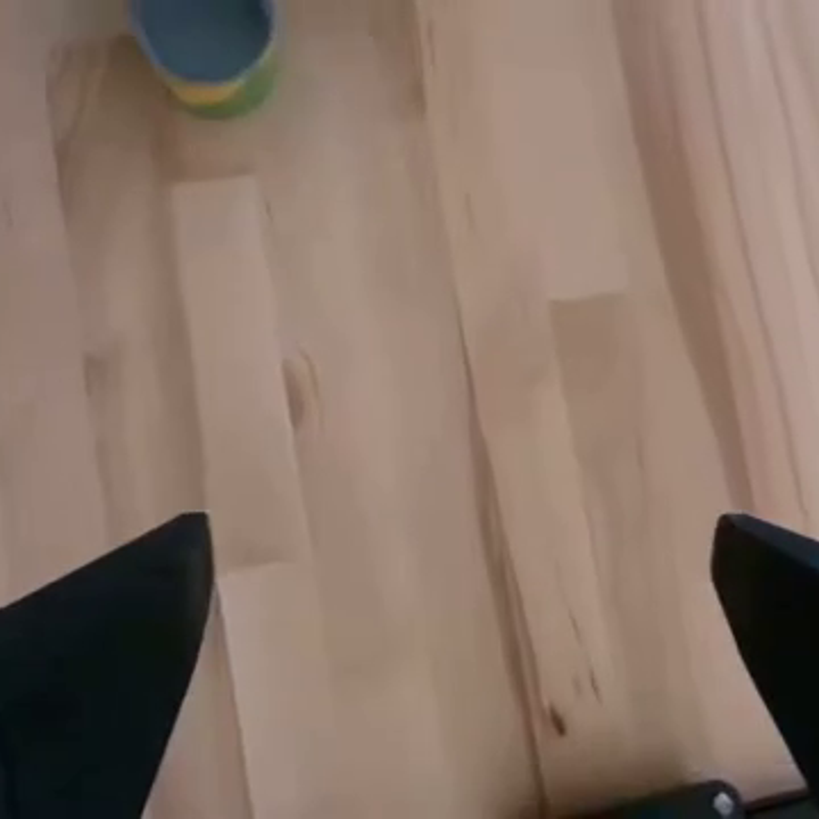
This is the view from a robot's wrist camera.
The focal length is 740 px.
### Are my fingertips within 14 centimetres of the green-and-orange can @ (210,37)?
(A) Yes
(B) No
B

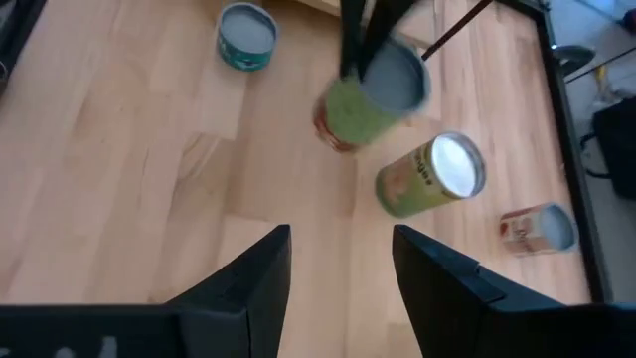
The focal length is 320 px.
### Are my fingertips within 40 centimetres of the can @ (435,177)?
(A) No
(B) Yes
B

